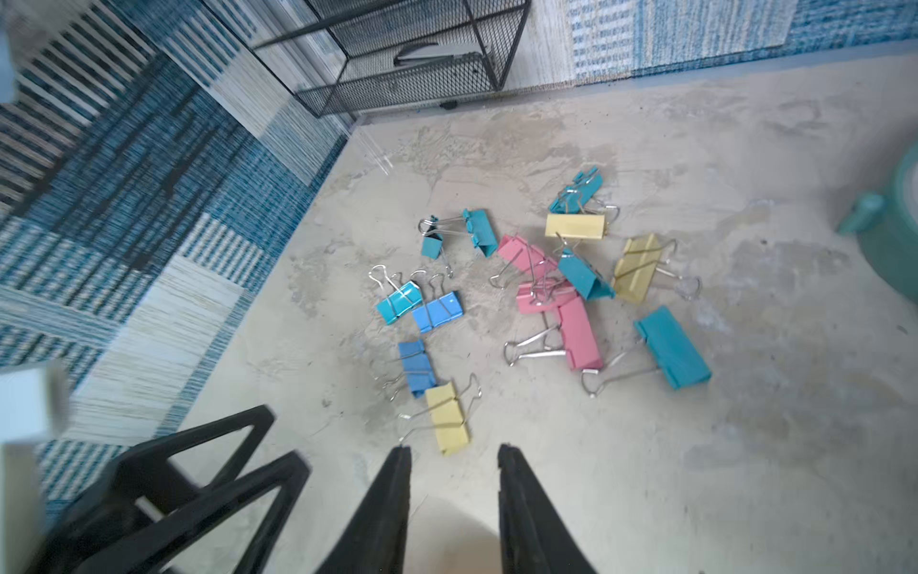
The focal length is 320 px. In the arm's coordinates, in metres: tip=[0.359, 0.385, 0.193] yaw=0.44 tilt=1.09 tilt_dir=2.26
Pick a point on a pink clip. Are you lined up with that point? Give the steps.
Pink clip: pixel (581, 347)
Where the gripper would land if lowered vertically: (558, 492)
Offset right in the image ≈ 0.035 m
Offset up in the image ≈ 0.091 m
Image right, in the arm's axes = (cos(yaw), sin(yaw)) = (cos(0.44), sin(0.44)) = (0.905, 0.426)
Image up, in the arm's axes = (-sin(yaw), cos(yaw)) = (-0.426, 0.905)
Move = offset right × image right + offset up × image up = 0.035 × (0.905, 0.426) + 0.091 × (-0.426, 0.905) = (-0.007, 0.097) m
Target = tip + move = (0.359, 0.385) + (-0.007, 0.097) = (0.352, 0.482) m
Length of the move = √((-0.007)² + 0.097²) = 0.097 m
Lined up (within 0.02 m)? 0.097 ≥ 0.02, so no
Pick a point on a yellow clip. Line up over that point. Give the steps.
Yellow clip: pixel (578, 226)
Where the gripper would land if lowered vertically: (558, 492)
Offset right in the image ≈ 0.054 m
Offset up in the image ≈ 0.192 m
Image right, in the arm's axes = (cos(yaw), sin(yaw)) = (cos(0.44), sin(0.44)) = (0.905, 0.426)
Image up, in the arm's axes = (-sin(yaw), cos(yaw)) = (-0.426, 0.905)
Move = offset right × image right + offset up × image up = 0.054 × (0.905, 0.426) + 0.192 × (-0.426, 0.905) = (-0.033, 0.197) m
Target = tip + move = (0.359, 0.385) + (-0.033, 0.197) = (0.326, 0.582) m
Length of the move = √((-0.033)² + 0.197²) = 0.200 m
Lined up before the move (within 0.02 m)? 0.200 ≥ 0.02, so no
